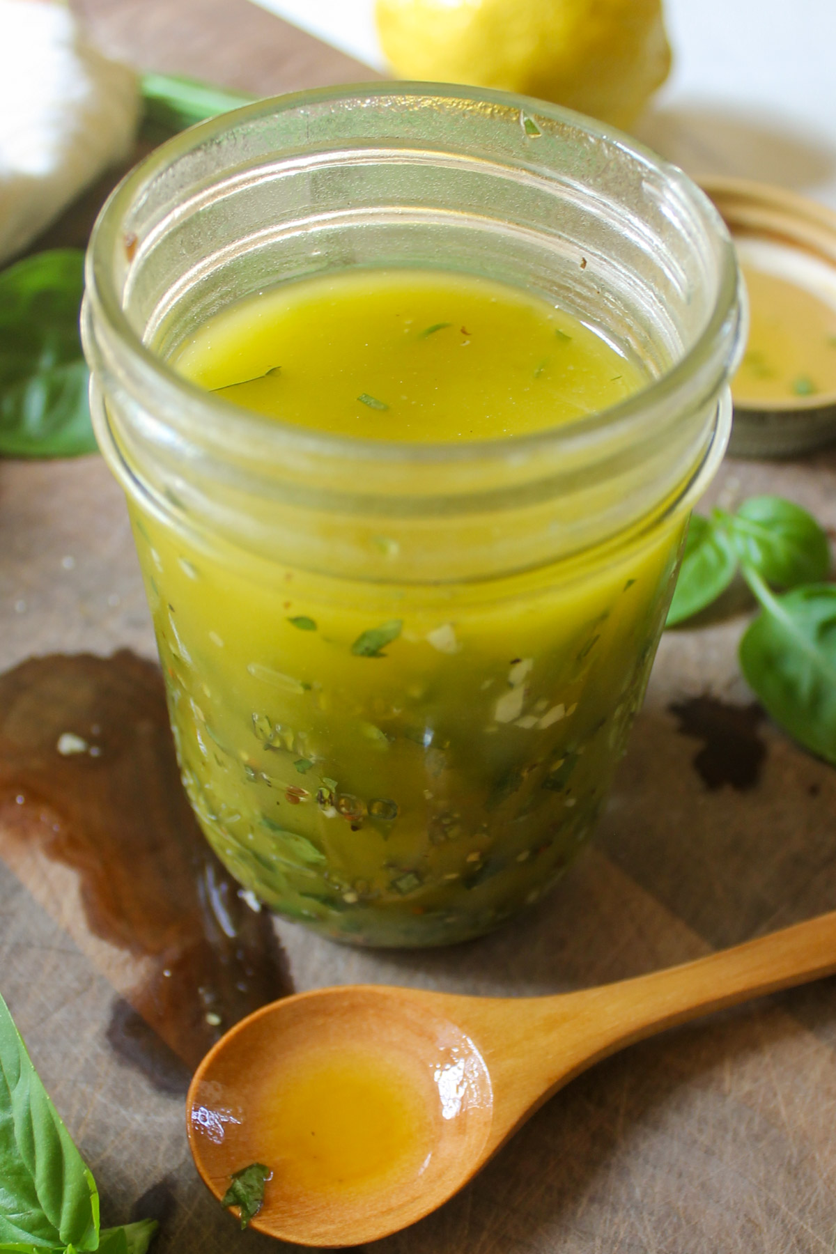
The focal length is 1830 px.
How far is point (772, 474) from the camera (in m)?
0.331
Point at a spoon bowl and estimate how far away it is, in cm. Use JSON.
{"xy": [379, 1081], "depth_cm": 24.7}
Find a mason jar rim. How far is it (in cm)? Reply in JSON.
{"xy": [382, 448], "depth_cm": 19.1}
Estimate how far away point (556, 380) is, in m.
0.237
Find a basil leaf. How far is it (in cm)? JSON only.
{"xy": [702, 568], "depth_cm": 30.5}
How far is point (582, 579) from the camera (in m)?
0.212
